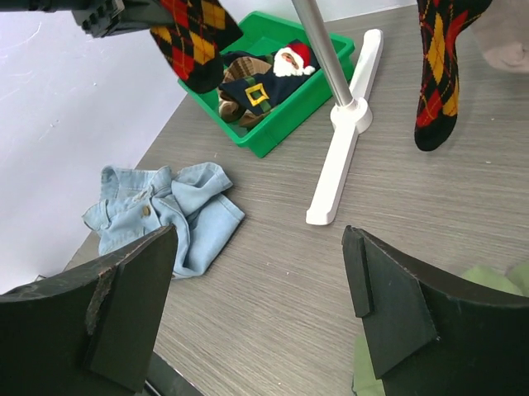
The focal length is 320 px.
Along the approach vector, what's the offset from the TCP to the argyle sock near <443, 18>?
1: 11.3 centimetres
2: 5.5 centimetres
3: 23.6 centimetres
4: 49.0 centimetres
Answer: 3: 23.6 centimetres
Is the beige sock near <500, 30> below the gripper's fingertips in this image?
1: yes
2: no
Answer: 2: no
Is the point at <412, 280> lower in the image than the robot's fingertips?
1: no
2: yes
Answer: 2: yes
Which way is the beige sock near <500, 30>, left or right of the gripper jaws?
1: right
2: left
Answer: 1: right
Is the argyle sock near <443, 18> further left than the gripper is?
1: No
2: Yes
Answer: 1: No
